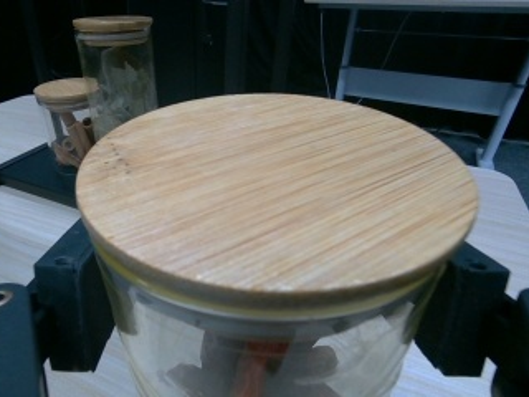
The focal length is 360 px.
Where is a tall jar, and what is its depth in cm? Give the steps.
Location: (113, 37)
Opposite edges: (86, 79), (153, 68)
Apparent size = √((153 − 86)² + (79 − 68)²) = 68 px
Physical size ≈ 5.9 cm
Depth = focal length × physical size ÷ apparent size = 360 × 5.9 ÷ 68 = 31.2 cm
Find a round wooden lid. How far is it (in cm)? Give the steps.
Location: (275, 204)
Opposite edges: (78, 200), (474, 210)
Apparent size = √((474 − 78)² + (210 − 200)²) = 396 px
Physical size ≈ 6.8 cm
Depth = focal length × physical size ÷ apparent size = 360 × 6.8 ÷ 396 = 6.2 cm
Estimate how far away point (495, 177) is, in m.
0.417
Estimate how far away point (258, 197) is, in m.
0.063
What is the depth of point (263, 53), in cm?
218.5
